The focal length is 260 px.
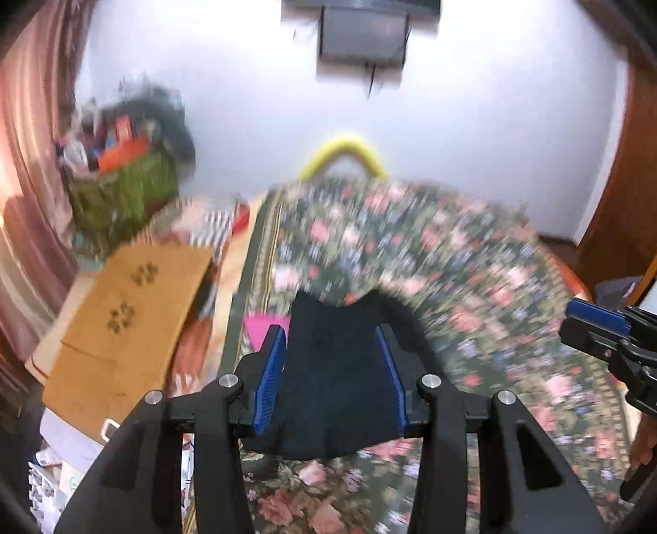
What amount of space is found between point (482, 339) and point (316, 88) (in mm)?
1253

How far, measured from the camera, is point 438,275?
512mm

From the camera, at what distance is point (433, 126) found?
1.16 m

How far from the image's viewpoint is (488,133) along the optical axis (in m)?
1.15

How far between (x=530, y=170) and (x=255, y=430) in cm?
194.5

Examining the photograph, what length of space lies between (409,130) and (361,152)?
0.29m

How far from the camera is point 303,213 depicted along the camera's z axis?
586mm

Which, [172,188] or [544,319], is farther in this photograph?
[172,188]

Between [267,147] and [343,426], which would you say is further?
[267,147]

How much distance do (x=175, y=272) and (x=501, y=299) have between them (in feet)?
2.35

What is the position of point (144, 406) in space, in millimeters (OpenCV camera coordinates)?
(-60, 46, 60)

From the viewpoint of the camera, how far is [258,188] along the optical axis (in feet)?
4.69

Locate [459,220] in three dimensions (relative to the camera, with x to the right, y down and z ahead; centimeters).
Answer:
(32.5, -11.6, 58.1)

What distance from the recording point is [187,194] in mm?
1418

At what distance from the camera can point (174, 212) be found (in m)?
0.78

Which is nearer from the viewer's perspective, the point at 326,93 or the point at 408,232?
the point at 408,232

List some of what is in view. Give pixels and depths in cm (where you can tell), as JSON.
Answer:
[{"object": "wooden door", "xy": [625, 185]}, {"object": "floral bedspread", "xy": [477, 290], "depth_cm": 44.1}, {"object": "wooden lap table", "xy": [127, 311], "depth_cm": 42.8}, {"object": "yellow curved bar", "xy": [344, 151], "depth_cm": 128.3}, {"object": "black pants", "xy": [338, 375], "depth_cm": 31.3}, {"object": "pink cloth", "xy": [264, 326]}]

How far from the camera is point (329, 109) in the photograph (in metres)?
1.13
